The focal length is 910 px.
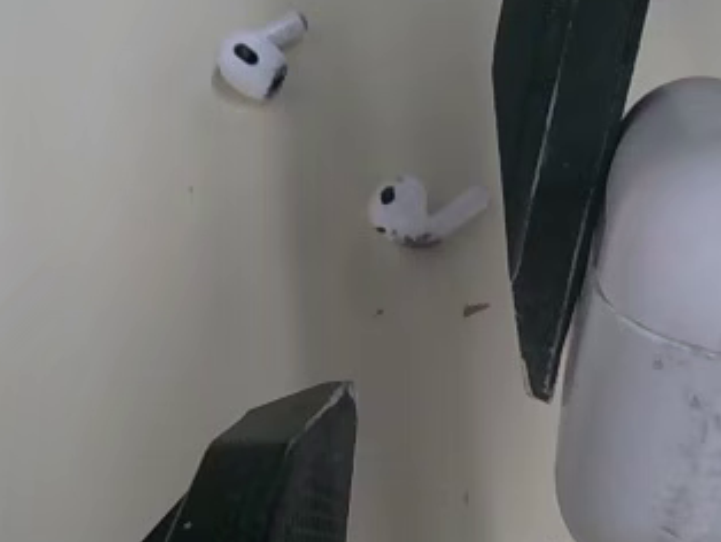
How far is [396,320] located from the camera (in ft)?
0.719

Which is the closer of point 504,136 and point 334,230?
point 504,136

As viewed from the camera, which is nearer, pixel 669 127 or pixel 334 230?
pixel 669 127

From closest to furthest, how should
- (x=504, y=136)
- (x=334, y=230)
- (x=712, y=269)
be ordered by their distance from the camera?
(x=712, y=269)
(x=504, y=136)
(x=334, y=230)

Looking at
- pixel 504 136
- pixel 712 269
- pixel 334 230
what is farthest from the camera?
pixel 334 230

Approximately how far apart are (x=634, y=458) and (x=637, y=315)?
0.013m

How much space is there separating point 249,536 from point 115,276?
0.532 feet

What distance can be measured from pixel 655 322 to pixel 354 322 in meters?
0.151

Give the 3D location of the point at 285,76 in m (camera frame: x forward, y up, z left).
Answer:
(0.254, 0.052, 0.019)

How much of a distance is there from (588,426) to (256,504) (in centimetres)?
3.0

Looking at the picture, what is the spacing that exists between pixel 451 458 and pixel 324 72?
0.114m

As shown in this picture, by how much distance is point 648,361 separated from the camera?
7.1cm

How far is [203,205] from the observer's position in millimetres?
234

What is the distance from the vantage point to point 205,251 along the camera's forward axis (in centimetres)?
22.8

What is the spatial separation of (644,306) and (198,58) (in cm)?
20.6

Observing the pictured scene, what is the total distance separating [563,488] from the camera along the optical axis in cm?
8.5

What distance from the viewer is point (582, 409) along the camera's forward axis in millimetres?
80

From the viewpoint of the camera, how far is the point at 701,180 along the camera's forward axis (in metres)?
0.071

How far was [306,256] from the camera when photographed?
22.8cm

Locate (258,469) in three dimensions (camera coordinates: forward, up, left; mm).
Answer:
(77, -17, 8)

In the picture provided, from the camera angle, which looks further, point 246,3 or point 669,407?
point 246,3

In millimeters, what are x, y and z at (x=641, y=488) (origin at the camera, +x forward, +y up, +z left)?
(75, -19, -24)

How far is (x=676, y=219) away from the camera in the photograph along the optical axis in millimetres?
70
